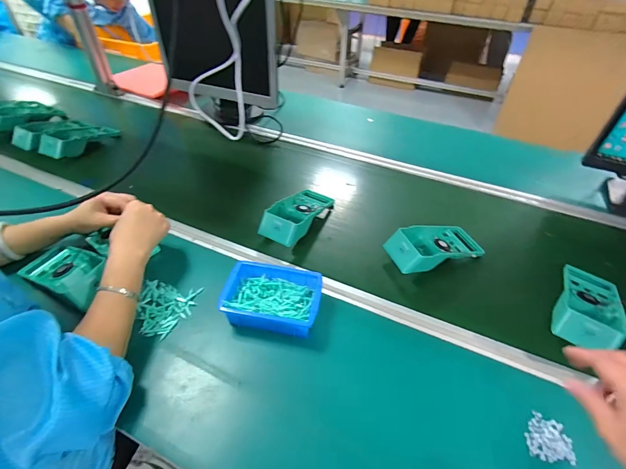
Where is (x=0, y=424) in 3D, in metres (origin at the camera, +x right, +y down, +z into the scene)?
(-0.307, 0.186, 0.327)

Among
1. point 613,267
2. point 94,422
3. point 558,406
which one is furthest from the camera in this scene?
point 613,267

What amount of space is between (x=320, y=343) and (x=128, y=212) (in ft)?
1.187

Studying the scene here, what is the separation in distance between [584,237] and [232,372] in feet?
2.529

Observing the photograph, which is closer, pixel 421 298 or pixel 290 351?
pixel 290 351

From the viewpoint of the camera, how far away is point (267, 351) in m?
0.495

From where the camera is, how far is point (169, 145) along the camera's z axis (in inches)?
35.58

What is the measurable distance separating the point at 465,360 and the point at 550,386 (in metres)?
0.108

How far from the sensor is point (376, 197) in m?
0.776

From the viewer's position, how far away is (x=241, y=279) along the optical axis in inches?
21.81

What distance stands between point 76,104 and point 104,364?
1.212 metres

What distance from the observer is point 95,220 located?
56.5 cm

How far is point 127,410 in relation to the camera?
1.424ft

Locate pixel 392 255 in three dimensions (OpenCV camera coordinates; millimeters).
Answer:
(145, 38, 608)

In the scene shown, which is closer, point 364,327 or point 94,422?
point 94,422

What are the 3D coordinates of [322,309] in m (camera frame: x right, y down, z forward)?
(0.016, 0.122, 0.540)

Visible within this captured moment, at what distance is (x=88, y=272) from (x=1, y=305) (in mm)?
189

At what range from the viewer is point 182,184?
821mm

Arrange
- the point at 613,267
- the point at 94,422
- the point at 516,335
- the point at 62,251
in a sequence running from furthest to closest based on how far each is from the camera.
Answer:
1. the point at 613,267
2. the point at 62,251
3. the point at 516,335
4. the point at 94,422

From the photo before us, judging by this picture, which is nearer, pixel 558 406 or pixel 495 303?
pixel 558 406

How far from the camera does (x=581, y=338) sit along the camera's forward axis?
493 mm

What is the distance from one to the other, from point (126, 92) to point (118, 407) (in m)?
1.018

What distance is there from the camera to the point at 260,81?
0.864 metres
